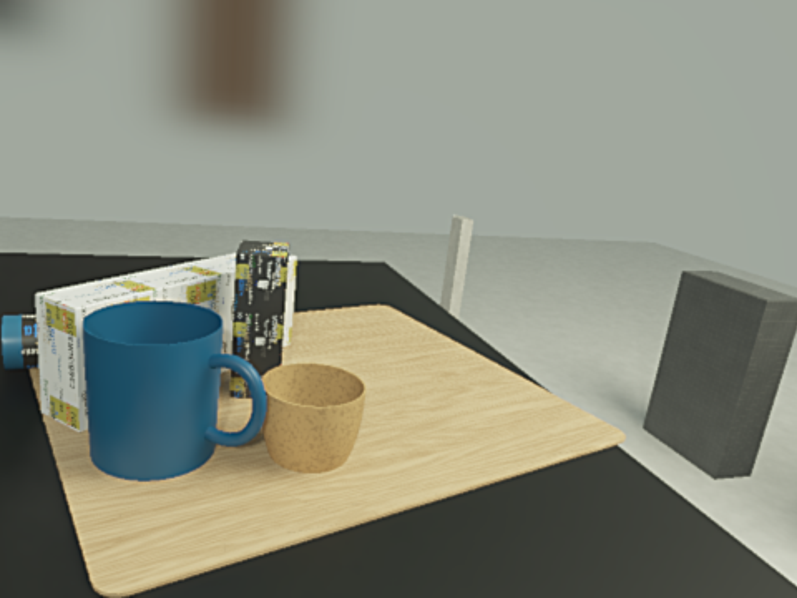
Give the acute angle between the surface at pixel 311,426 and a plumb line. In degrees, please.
3
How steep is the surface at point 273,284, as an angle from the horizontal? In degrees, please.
90
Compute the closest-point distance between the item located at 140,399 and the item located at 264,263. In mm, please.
51
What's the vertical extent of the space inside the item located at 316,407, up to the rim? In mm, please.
53
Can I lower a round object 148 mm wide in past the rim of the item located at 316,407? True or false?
false
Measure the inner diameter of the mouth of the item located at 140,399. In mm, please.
91
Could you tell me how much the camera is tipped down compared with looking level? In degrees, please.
16
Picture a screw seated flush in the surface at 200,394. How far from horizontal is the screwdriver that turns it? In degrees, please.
2
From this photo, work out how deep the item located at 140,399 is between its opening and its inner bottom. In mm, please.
95
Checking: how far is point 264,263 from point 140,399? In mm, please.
161
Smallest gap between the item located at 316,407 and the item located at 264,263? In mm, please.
48
